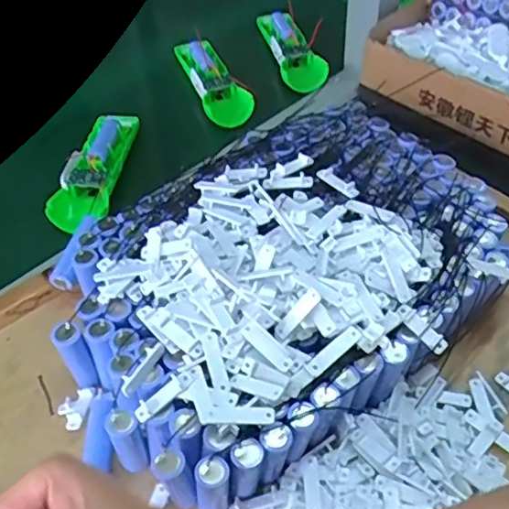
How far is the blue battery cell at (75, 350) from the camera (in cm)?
39.2
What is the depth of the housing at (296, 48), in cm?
72.4
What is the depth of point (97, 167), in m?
0.561
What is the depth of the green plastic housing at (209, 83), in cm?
67.4
